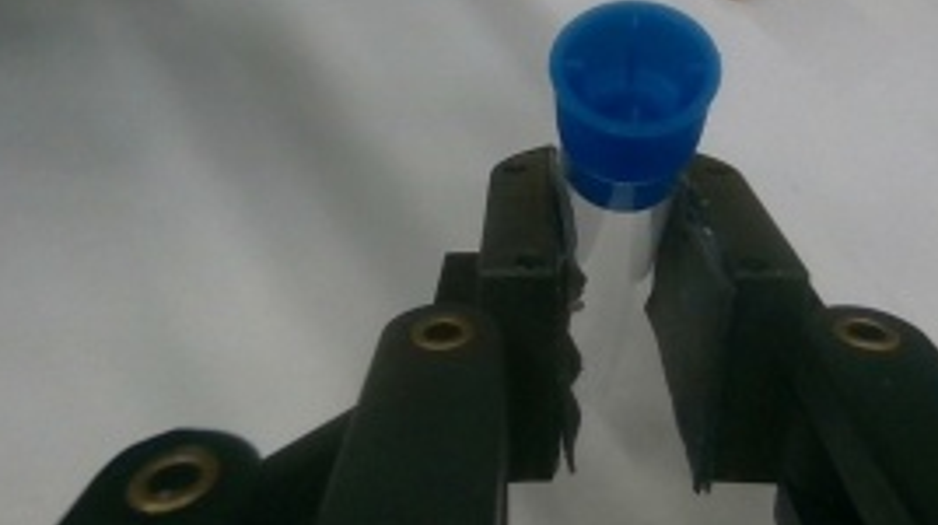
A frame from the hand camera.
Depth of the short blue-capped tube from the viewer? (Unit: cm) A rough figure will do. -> 7 cm.
